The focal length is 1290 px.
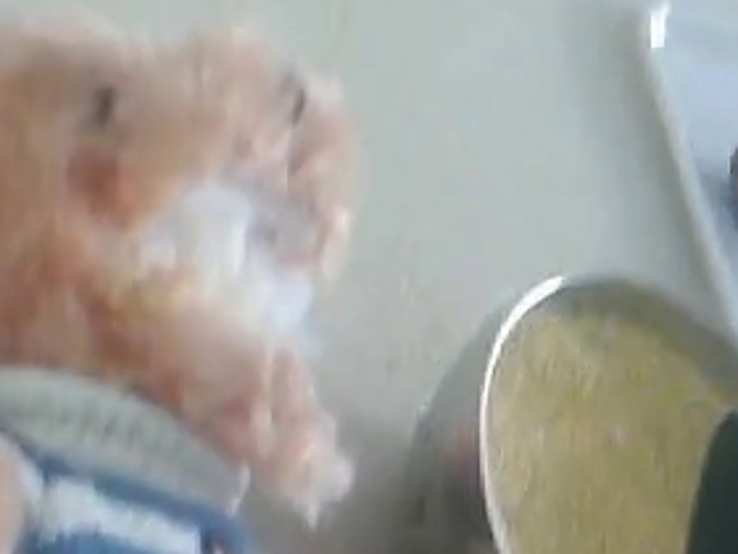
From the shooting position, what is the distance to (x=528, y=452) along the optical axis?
0.358 metres

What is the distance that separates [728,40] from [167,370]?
0.486 m

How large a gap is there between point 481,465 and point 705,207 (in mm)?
285

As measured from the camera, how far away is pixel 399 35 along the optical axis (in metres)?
0.509

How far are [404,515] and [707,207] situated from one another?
0.797 ft

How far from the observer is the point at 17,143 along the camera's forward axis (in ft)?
0.803

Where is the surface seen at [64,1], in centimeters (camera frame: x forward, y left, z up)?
(41.2, 9.9, 9.0)

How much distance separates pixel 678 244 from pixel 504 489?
22.6 centimetres

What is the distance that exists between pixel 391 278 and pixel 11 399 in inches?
9.15

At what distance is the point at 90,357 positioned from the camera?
235 millimetres

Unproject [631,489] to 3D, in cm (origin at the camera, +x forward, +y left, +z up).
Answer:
(37.6, -7.1, -5.8)

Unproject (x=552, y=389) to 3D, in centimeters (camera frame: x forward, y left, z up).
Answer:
(37.3, -5.0, -3.1)

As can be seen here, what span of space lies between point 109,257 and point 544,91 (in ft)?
1.106

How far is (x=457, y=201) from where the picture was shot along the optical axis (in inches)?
18.82

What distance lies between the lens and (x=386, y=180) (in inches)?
18.17

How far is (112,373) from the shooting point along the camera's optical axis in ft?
0.771

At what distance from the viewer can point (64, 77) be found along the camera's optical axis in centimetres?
25.3

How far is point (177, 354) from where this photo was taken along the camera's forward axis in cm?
23.8
